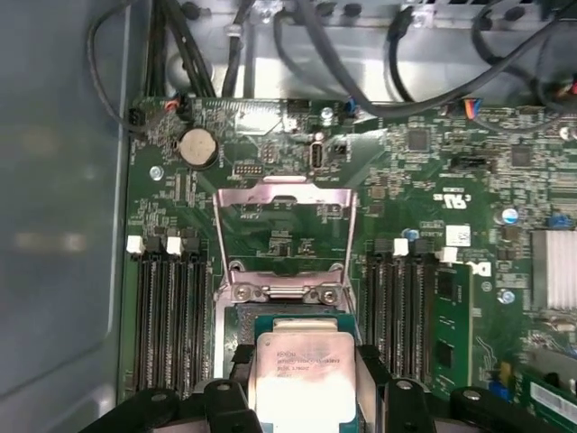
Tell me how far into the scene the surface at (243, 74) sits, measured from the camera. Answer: 8.6 inches
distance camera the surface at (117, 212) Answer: 7.6 inches
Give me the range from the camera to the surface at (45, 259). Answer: 5.4 inches
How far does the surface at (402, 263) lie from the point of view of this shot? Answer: 7.5 inches
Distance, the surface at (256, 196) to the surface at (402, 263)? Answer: 3.4 inches
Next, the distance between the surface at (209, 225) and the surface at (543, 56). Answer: 8.1 inches
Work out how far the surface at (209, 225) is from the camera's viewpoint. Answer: 7.8 inches
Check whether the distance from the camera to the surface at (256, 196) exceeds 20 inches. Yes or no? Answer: No
